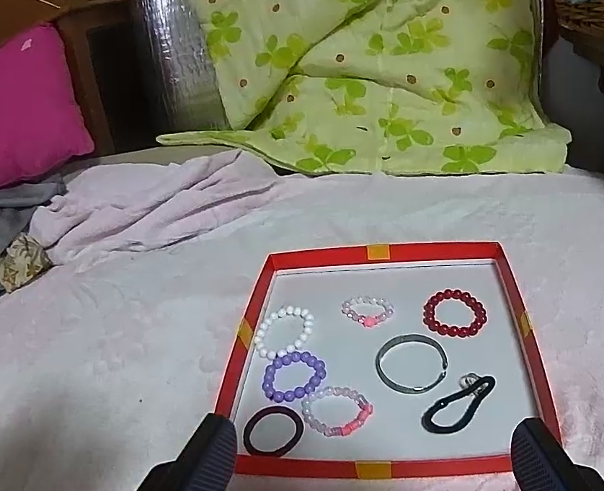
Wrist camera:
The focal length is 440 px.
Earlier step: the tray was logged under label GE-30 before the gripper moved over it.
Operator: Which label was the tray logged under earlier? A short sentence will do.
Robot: The tray was logged under label GE-30.
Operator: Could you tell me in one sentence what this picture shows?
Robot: A shallow box with a red rim holds several beaded bracelets and other loop-shaped items on a pale blanket, with a green leaf-patterned cloth and a bright pink cushion behind it.
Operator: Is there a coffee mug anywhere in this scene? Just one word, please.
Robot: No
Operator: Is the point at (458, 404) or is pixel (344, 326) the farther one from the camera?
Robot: Pixel (344, 326).
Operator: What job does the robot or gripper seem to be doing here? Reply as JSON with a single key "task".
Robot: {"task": "handling or sorting bracelets and other loop-shaped items in a tray"}
